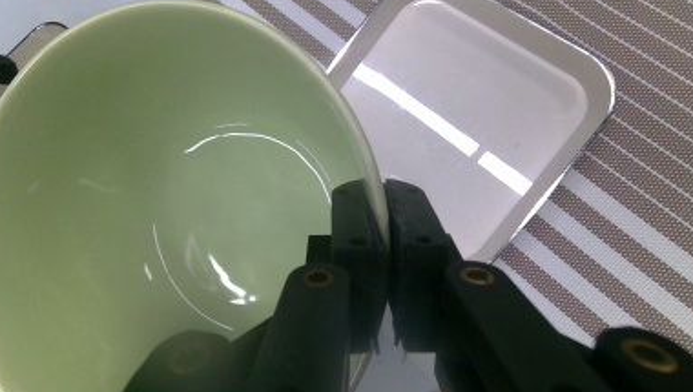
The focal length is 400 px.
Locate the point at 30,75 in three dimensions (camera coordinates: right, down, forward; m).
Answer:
(-0.075, -0.029, 0.092)

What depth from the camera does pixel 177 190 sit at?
0.16 m

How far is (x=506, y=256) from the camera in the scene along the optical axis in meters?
0.24

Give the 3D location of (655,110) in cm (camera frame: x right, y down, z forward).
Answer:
(17.7, -4.9, 22.7)

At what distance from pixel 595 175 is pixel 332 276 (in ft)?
0.72

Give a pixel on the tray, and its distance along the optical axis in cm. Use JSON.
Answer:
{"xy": [491, 88], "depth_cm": 24.7}

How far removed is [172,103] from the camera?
0.413ft

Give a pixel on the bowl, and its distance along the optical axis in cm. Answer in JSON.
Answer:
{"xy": [137, 197], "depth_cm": 14.9}

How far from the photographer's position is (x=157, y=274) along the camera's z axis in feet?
0.52

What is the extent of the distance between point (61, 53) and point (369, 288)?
0.09m

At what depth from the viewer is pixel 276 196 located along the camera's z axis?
0.513ft

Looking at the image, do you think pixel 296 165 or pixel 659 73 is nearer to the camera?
pixel 296 165

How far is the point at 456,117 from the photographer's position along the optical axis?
0.25 m

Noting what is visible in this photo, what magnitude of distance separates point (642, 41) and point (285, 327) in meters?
0.27

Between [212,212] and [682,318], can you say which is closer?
[212,212]

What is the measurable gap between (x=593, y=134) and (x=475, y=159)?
2.60 inches

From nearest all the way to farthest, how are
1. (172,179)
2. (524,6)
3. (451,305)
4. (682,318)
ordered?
(451,305) < (172,179) < (682,318) < (524,6)

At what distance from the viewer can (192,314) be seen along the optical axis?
161 millimetres

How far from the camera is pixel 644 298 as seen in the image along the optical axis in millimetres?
221
